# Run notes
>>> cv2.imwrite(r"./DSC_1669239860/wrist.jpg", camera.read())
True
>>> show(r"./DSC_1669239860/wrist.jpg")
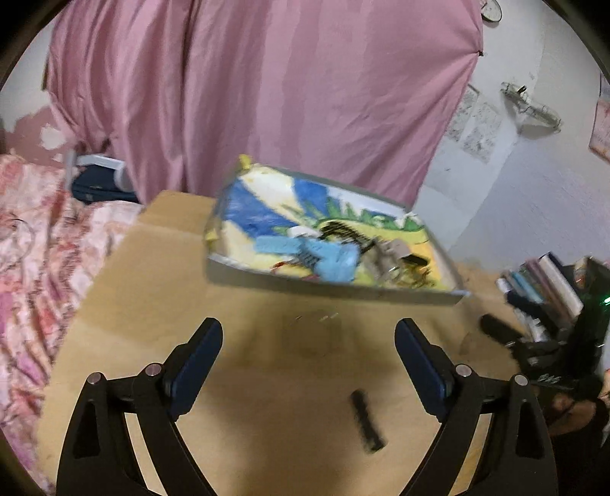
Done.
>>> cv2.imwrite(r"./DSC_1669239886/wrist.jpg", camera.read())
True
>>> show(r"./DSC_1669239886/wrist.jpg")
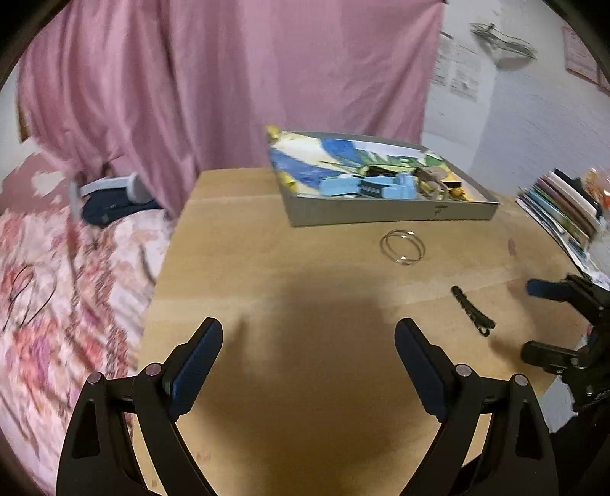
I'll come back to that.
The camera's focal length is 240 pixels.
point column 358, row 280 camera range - 0.188 meters.
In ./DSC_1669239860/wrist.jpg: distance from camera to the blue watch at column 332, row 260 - 0.234 meters.
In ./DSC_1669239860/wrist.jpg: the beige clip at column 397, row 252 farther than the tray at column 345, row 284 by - 0.051 meters.
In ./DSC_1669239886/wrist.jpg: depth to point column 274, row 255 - 0.200 meters.
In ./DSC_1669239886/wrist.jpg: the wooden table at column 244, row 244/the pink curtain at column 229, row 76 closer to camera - The wooden table.
